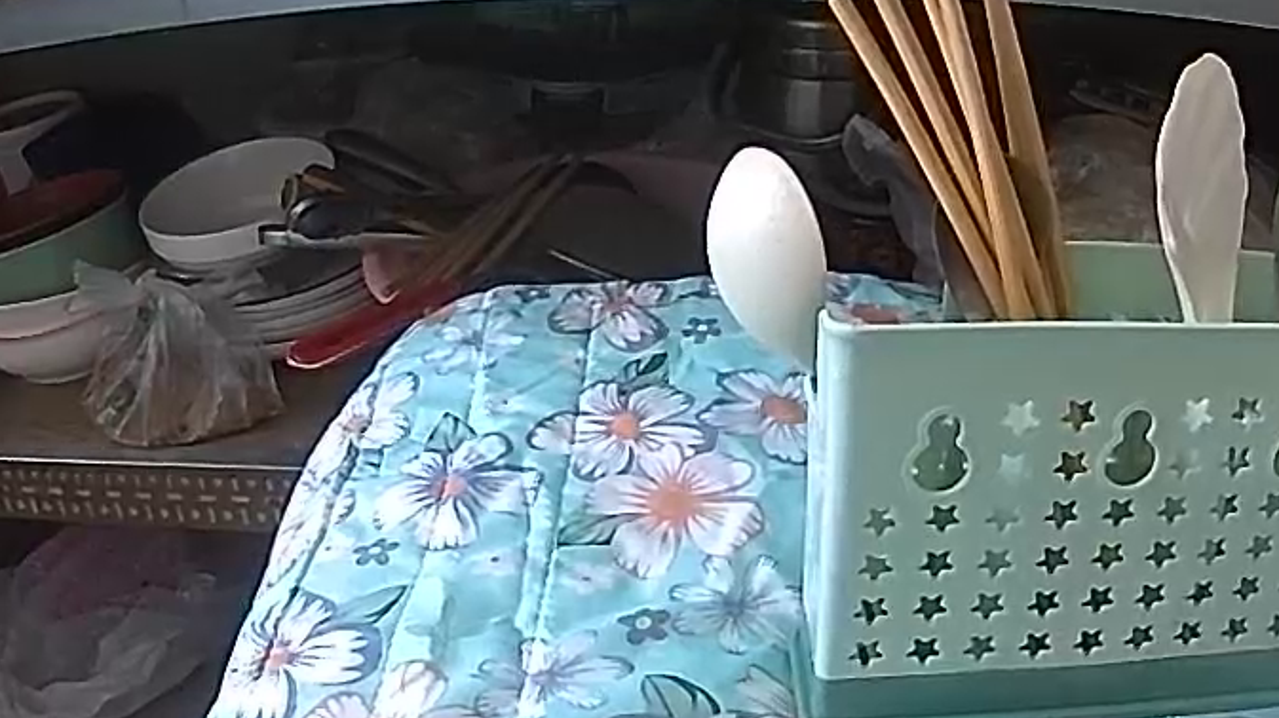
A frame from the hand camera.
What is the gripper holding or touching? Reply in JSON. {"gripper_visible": false, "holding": null, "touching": null}
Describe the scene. A pale green holder with star-shaped cutouts stands in the foreground with wooden chopsticks and white utensils in it. Beside it is a light blue quilted cloth printed with flowers. Behind, in a dim area, bowls, stacked plates and a tied plastic bag sit on a shelf.
Camera distance of the shelf at (14, 475)? In inches, please. around 31.1 inches
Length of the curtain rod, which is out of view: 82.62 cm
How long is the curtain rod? 82.62 cm
What is the distance between the white rice paddle at (1205, 183) and the white spoon at (763, 251), measured point to point? In inches, please. around 5.6 inches
Tell me the actual length of the white spoon at (763, 251). In inches, please. around 2.2 inches
